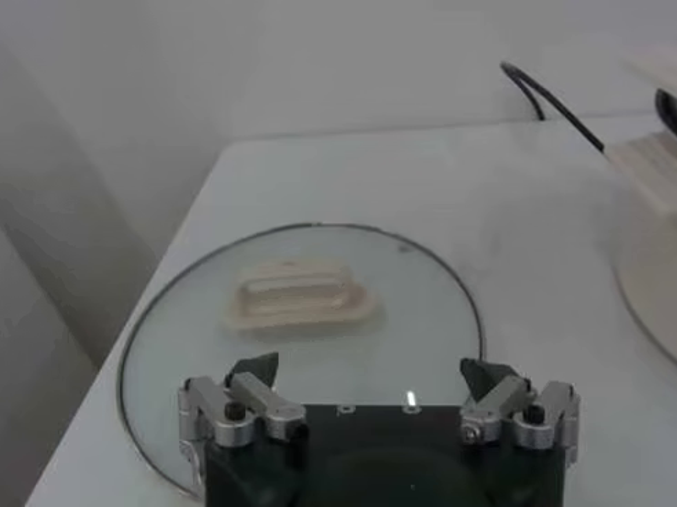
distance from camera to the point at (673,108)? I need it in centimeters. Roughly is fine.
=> about 29 cm
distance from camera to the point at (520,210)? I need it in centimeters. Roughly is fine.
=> about 48 cm
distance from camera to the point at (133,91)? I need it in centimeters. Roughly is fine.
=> about 63 cm
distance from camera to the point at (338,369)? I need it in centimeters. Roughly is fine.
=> about 34 cm
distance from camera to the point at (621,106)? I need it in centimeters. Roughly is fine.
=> about 62 cm
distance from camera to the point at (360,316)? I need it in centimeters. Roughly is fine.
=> about 34 cm
